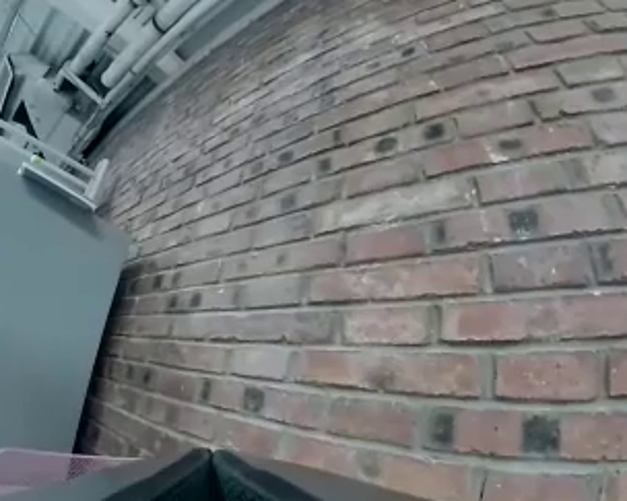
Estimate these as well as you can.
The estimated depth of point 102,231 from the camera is 632 mm.
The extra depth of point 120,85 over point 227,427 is 885 mm.
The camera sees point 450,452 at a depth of 296 mm.
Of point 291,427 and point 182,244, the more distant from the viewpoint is point 182,244.
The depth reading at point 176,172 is 884 mm.
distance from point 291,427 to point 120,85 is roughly 1703 mm
